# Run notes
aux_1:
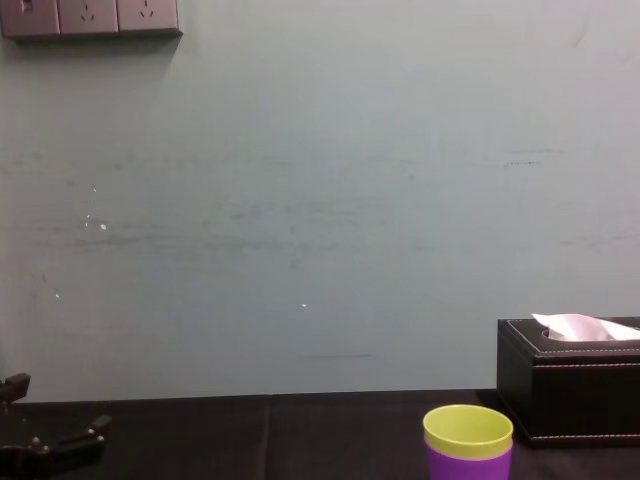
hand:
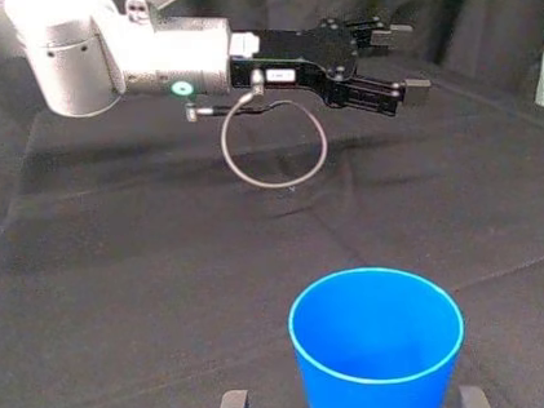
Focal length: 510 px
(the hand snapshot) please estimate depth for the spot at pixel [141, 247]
40 centimetres.
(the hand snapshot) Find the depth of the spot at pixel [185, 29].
Roughly 38 centimetres.
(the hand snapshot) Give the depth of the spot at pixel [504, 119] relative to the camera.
Roughly 57 centimetres.
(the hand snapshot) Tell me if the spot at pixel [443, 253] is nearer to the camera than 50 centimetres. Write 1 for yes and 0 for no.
1
